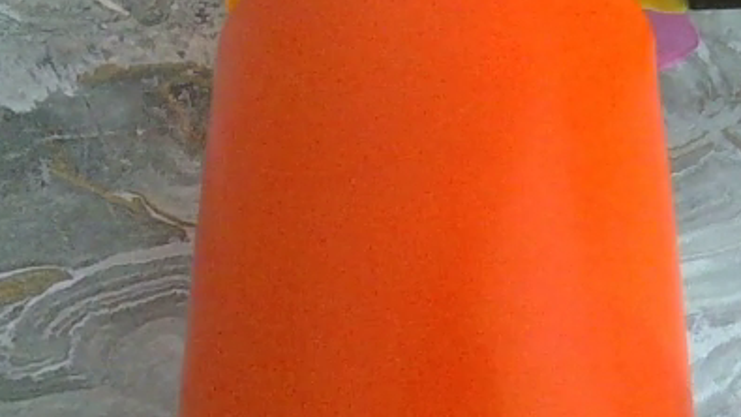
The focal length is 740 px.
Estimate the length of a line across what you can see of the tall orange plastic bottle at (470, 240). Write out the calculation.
Actual size: about 4.5 cm
Opposite edges: (197, 240), (674, 240)
Size in pixels = 674 - 197 = 477 px
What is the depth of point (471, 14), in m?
0.07
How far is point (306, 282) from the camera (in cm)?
5.9
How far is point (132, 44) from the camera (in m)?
0.14
